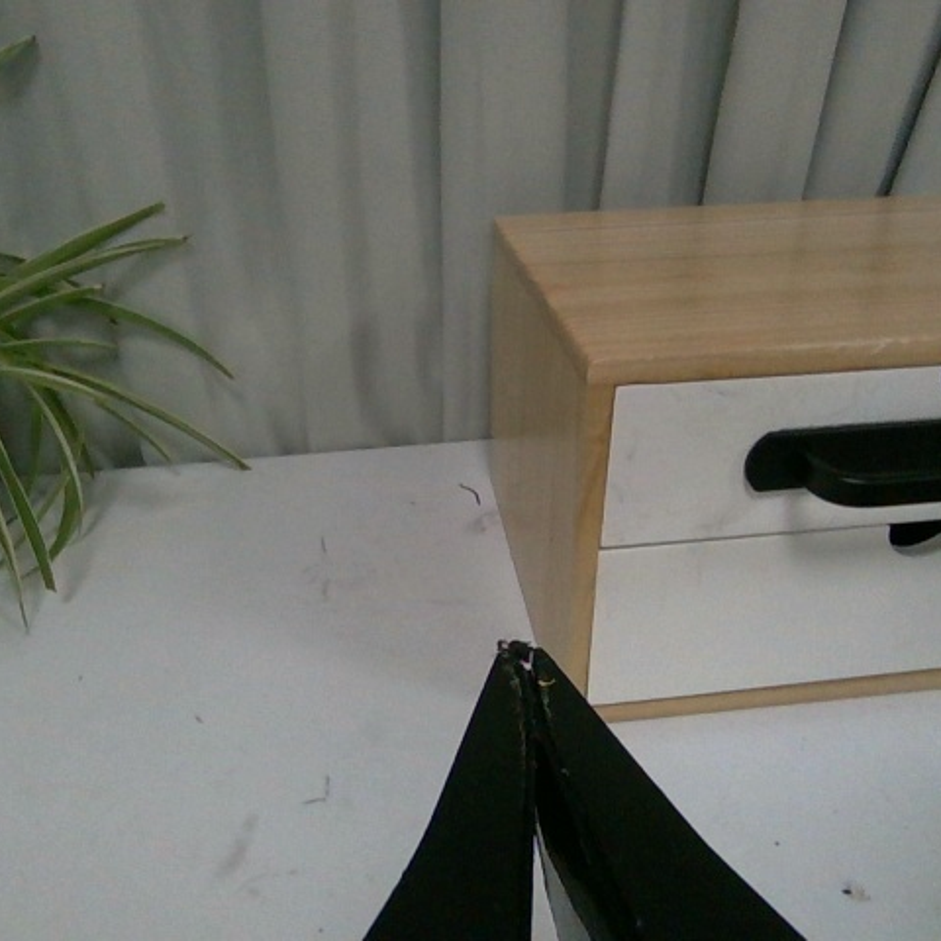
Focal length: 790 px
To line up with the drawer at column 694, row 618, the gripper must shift right.
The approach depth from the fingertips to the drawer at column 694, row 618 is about 8.6 inches.
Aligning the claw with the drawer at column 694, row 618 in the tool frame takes 4.7 inches right and 7.0 inches down.
